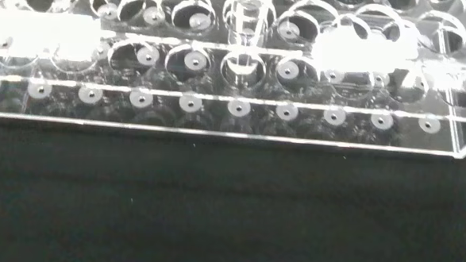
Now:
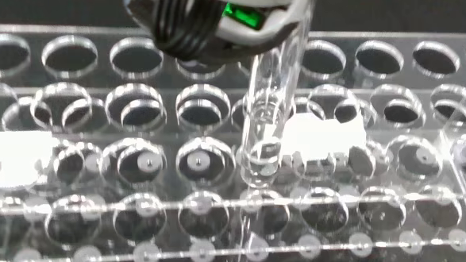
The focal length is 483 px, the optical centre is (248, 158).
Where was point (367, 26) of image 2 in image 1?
out of view
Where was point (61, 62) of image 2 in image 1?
out of view
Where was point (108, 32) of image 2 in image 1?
out of view
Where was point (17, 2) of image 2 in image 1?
out of view
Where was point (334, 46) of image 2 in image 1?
out of view
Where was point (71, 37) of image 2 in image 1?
out of view
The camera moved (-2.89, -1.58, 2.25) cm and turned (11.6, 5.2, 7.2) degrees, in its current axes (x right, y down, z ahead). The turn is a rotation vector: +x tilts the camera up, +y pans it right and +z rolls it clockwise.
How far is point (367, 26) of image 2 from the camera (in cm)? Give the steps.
Match in image 1: out of view, so can't triangulate
Estimated depth ~ 32.6 cm
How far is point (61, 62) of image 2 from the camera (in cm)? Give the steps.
Match in image 1: out of view, so can't triangulate
Estimated depth ~ 27.7 cm
